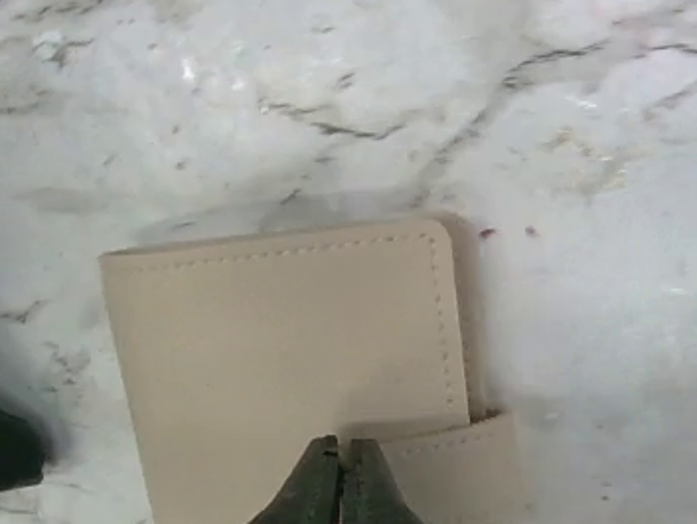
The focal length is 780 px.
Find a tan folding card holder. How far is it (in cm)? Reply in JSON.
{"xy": [259, 343], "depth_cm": 16.3}
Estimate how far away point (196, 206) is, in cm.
16.8
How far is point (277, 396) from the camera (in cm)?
16.6
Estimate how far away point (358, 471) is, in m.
0.123
